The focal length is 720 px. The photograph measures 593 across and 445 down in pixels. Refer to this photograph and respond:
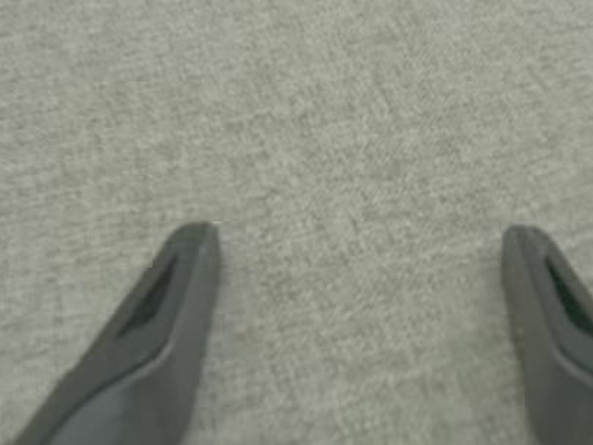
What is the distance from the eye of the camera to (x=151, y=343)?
83mm

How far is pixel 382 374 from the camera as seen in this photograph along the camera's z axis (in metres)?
0.091

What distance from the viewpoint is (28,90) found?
12.6 cm

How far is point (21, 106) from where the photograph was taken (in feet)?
0.407

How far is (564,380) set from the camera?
3.04 inches

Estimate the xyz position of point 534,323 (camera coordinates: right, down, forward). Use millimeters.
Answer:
(29, 12, 85)

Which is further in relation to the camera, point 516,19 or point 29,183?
point 516,19

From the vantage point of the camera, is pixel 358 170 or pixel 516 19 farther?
pixel 516 19

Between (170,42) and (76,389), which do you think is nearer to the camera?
(76,389)

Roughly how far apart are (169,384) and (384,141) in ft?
0.176

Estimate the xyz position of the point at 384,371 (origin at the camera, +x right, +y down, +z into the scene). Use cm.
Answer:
(1.1, 1.9, 9.1)

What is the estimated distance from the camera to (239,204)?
109 millimetres

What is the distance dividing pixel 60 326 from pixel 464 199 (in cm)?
6.0

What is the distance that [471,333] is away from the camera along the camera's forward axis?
94mm

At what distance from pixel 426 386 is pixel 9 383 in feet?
0.173

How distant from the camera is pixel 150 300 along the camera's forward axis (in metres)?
0.091

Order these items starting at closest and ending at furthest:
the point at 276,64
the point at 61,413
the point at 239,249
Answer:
1. the point at 61,413
2. the point at 239,249
3. the point at 276,64

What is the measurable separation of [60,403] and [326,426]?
3.1 cm

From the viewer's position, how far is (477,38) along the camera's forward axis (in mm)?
130

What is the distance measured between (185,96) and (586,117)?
0.068 meters

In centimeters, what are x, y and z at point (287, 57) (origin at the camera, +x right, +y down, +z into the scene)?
(-0.1, -3.0, 12.9)

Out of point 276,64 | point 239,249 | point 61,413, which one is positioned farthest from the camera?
point 276,64

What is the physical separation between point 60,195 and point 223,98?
3.2cm
